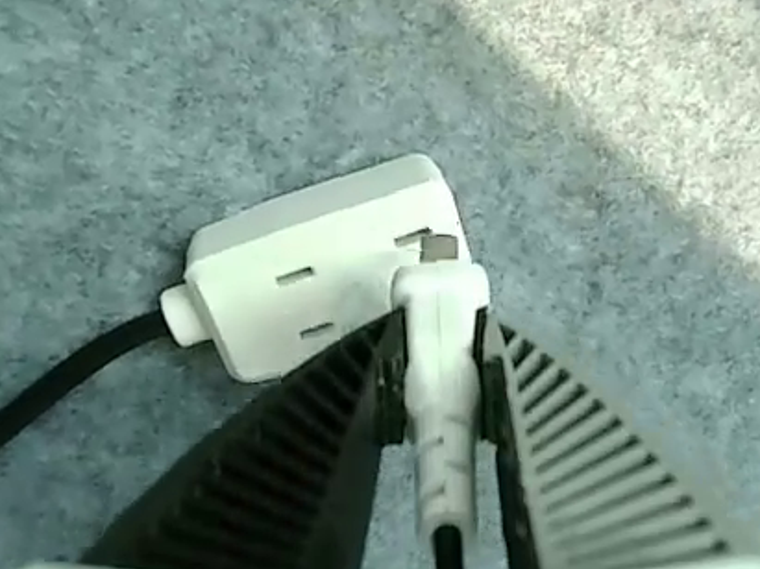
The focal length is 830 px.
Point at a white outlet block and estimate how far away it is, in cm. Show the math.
Position in the image: (287, 276)
Opposite edges: (170, 332), (457, 212)
Apparent size = √((457 − 170)² + (332 − 212)²) = 311 px
Real size ≈ 5.8 cm
Depth = focal length × real size / apparent size = 830 × 5.8 / 311 = 15.5 cm
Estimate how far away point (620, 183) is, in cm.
18.7
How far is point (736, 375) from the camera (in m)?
0.21
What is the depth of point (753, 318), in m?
0.21
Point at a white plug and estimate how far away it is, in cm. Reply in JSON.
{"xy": [441, 294], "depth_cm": 12.8}
